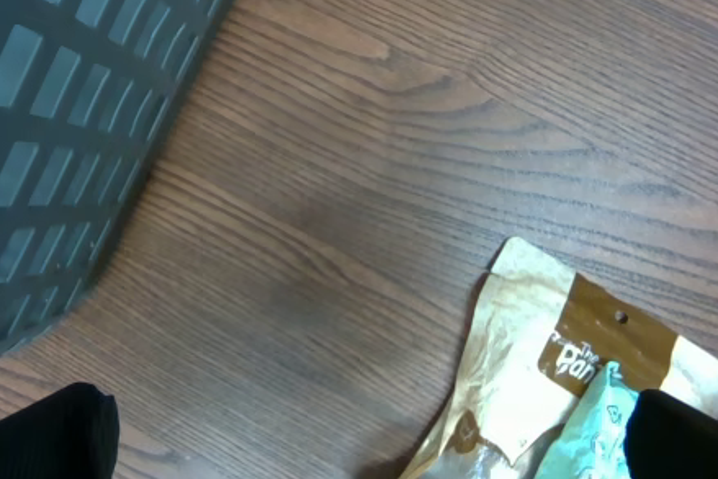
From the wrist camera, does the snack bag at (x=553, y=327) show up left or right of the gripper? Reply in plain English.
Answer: Compared with the jaws, the snack bag at (x=553, y=327) is off to the right.
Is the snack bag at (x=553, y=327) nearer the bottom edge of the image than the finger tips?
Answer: No.
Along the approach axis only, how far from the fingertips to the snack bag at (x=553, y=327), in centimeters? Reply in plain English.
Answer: Moving straight along its axis, the tool tip reaches the level of the snack bag at (x=553, y=327) after 18 cm.
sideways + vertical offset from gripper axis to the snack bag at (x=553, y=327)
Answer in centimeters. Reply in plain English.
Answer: Aligning the claw with the snack bag at (x=553, y=327) in the gripper's frame takes 11 cm to the right and 12 cm down.
